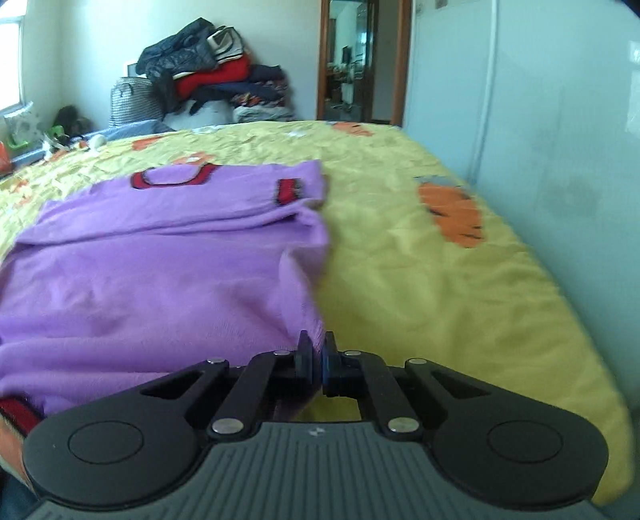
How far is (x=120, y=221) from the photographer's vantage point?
12.44 inches

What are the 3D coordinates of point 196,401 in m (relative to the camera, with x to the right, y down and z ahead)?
(-0.029, 0.032, 0.063)

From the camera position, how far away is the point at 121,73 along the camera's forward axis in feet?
6.19

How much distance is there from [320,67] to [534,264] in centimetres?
253.9

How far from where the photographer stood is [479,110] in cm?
71.9

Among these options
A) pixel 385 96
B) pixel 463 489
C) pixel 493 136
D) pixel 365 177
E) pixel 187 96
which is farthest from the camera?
pixel 385 96

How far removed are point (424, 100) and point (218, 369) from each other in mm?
1424

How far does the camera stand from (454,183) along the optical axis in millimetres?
450

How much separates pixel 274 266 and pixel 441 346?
149 millimetres

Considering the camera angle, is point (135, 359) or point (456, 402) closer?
point (456, 402)

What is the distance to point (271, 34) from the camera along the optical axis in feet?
6.22

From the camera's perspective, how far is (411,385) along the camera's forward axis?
80mm

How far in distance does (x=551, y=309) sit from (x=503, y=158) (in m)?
0.60

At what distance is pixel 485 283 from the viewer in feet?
0.81

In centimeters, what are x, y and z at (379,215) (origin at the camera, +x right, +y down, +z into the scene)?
(7.1, -6.3, 34.0)

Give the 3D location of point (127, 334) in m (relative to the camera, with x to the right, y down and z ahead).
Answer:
(-0.125, 0.043, 0.164)

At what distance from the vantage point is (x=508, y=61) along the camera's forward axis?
1.706 feet

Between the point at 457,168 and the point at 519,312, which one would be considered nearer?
the point at 519,312

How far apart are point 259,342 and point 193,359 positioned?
0.129ft

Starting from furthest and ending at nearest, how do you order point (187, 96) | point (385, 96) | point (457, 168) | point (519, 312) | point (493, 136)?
point (385, 96), point (187, 96), point (457, 168), point (493, 136), point (519, 312)

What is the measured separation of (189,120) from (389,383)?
2.27m

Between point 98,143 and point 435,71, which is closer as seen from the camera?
point 98,143

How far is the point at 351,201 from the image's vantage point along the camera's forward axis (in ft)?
1.21
